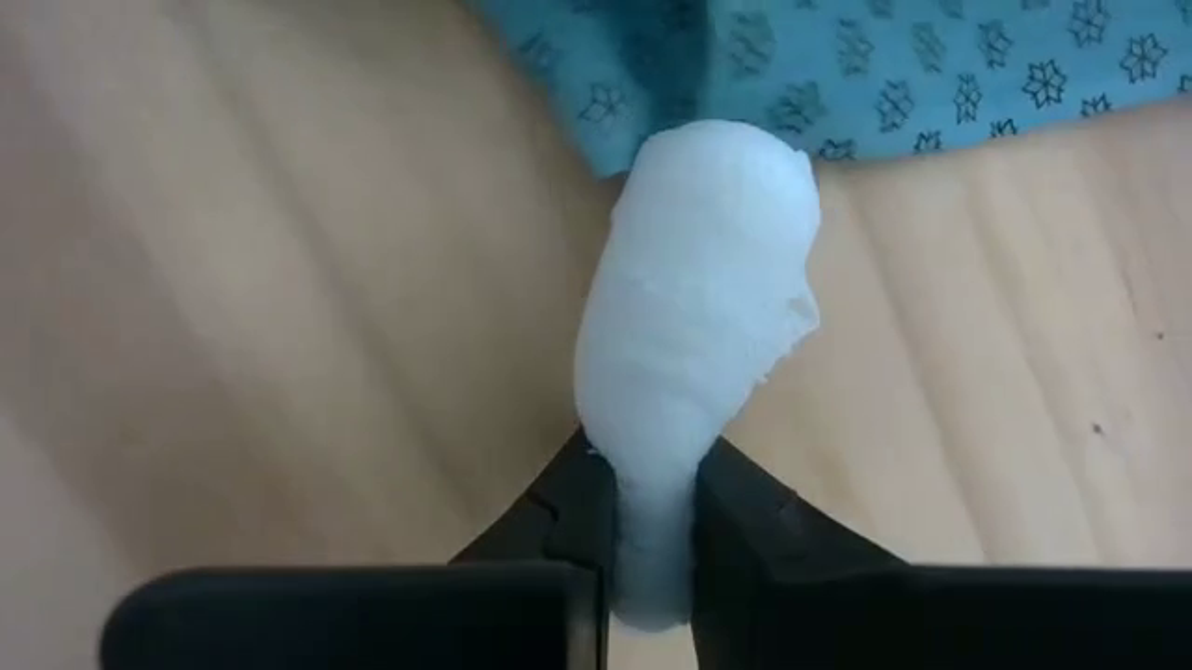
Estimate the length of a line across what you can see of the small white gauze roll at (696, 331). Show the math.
Real span ≈ 7.0 cm
Opposite edges: (616, 609), (755, 130)
Apparent span = √((755 - 616)² + (609 - 130)²) = 499 px
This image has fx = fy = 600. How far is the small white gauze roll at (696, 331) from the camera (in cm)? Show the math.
Depth = focal length × real span / apparent span = 600 × 7.0 / 499 = 8.4 cm
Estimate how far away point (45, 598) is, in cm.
8.4
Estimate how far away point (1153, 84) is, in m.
0.11
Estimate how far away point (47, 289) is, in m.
0.08
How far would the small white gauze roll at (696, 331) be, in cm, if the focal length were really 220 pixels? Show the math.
Depth = focal length × real span / apparent span = 220 × 7.0 / 499 = 3.1 cm
